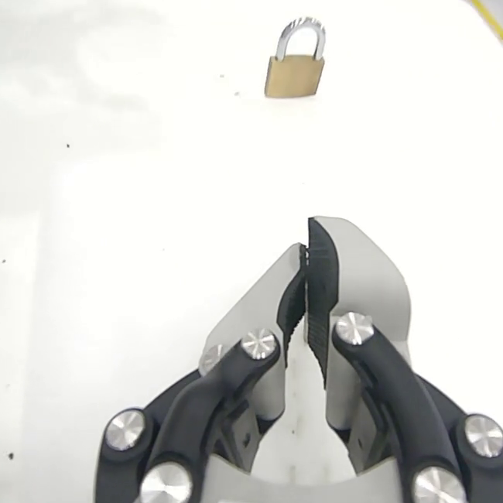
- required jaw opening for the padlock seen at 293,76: 4 centimetres.
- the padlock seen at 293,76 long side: 6 centimetres.
